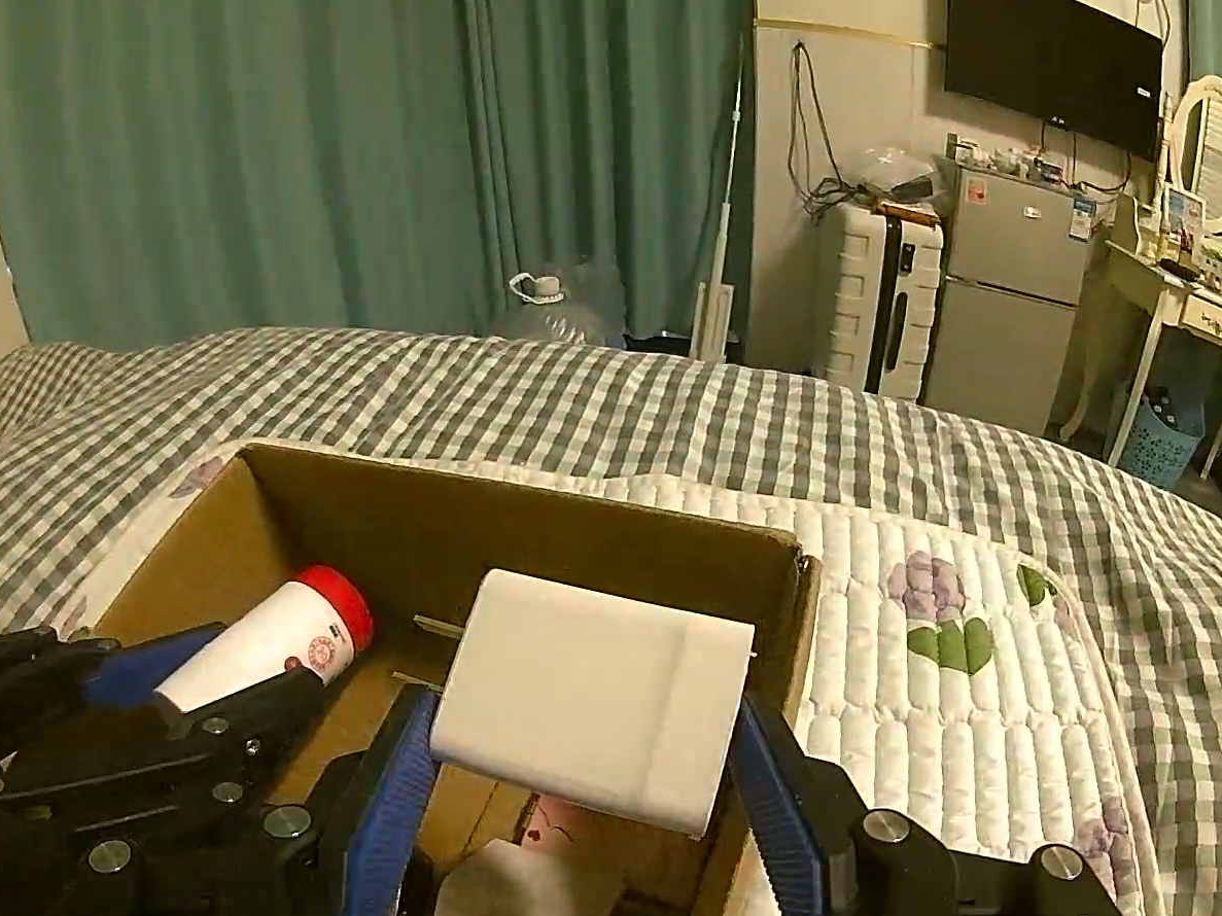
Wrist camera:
[request] If they were exactly equal in size, which would fill more of the frame: the red cap seen at (x=344, y=598) or the white charger block seen at (x=596, y=700)?
[reply] the white charger block
[request] If the red cap seen at (x=344, y=598) and the white charger block seen at (x=596, y=700) got mixed up and traded places, where would the red cap seen at (x=344, y=598) sit relative to the white charger block seen at (x=596, y=700) afterward, left or right?
[reply] right
[request] Does the right side of the frame lie nearer to the box seen at (x=419, y=537) than the left side does?
[reply] no
[request] If this photo were flipped left to right, would the red cap seen at (x=344, y=598) appear to the left or right of the white charger block seen at (x=596, y=700)?
[reply] right
[request] Suppose the image were accidentally flipped top-to-bottom. On which side of centre would the box seen at (x=419, y=537) then be, left or right?
[reply] left
